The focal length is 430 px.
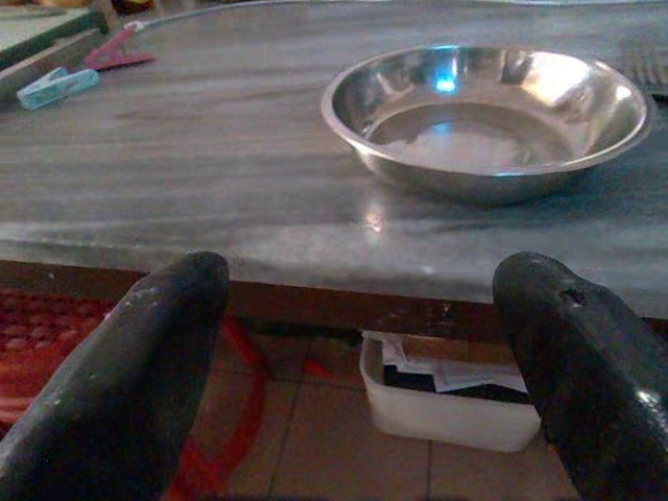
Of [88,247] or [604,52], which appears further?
[604,52]

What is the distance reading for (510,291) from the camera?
0.093 meters

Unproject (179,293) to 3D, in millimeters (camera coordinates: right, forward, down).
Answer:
(-28, 74, 7)

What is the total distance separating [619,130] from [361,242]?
122mm

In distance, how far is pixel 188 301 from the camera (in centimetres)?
7.6

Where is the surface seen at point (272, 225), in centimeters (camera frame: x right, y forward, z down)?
(-2.9, 18.7, -1.1)

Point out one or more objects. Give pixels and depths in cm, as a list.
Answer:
- bowl [485, 120]: 23.3 cm

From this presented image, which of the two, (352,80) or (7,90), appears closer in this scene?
(352,80)

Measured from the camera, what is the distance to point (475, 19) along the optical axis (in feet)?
1.261

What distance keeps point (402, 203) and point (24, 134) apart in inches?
10.28

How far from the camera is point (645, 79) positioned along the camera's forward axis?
25.8 centimetres

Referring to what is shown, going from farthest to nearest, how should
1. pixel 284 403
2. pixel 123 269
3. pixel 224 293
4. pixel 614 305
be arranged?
pixel 284 403 > pixel 123 269 > pixel 224 293 > pixel 614 305

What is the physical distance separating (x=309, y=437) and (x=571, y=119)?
781mm

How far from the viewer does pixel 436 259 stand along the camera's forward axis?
16.6cm

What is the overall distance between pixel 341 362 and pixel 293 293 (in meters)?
0.800

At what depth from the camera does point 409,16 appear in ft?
1.331

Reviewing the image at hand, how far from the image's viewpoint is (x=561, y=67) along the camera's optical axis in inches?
8.79

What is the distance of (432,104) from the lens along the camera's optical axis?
0.244 m
